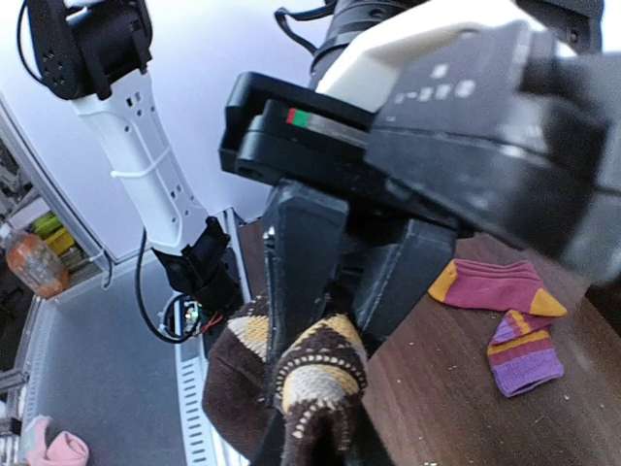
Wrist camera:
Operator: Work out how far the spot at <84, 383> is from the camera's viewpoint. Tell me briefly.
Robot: Around 40.4 cm.
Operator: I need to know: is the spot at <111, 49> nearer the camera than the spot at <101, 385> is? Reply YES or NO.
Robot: YES
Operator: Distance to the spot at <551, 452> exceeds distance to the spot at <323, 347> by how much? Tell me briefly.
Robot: by 13.2 cm
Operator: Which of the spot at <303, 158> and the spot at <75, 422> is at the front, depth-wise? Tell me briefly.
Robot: Closer: the spot at <303, 158>
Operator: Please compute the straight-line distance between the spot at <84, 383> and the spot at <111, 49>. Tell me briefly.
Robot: Estimated: 49.2 cm.
